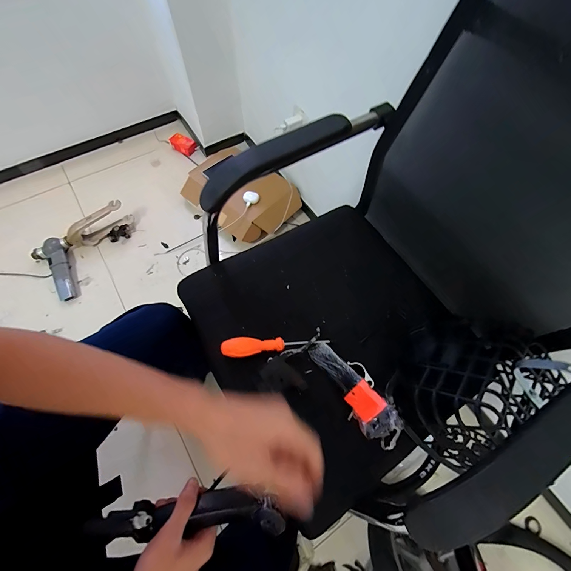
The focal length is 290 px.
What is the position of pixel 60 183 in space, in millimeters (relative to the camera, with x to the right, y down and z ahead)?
(-973, -443, 1253)

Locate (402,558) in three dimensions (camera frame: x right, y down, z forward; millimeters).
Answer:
(272, 636, 673)

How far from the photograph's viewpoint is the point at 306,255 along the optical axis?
599mm

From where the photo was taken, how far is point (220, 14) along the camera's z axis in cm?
111.3

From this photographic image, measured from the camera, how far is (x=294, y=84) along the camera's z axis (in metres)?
1.364

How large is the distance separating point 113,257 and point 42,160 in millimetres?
605

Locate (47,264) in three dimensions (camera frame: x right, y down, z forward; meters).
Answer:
(-0.873, -0.077, 1.059)

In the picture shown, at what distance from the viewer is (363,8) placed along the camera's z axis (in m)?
1.094

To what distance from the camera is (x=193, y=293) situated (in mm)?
563

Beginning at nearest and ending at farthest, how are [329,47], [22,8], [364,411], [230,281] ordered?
[364,411] → [230,281] → [22,8] → [329,47]

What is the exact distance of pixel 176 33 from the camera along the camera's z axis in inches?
45.58

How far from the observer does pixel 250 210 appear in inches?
43.70

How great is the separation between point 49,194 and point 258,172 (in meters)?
1.276

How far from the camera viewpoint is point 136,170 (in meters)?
1.318

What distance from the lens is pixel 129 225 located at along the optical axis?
113.8cm

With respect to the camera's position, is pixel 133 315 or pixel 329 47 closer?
pixel 133 315

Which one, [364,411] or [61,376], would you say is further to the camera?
[364,411]

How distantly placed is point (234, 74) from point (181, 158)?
46.5cm

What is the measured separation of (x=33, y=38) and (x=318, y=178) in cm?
111.6

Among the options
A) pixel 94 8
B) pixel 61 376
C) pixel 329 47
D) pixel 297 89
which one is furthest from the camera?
pixel 297 89

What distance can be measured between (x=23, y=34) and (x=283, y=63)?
0.954m

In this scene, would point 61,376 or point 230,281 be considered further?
point 230,281

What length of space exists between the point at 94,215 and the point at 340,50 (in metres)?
1.210
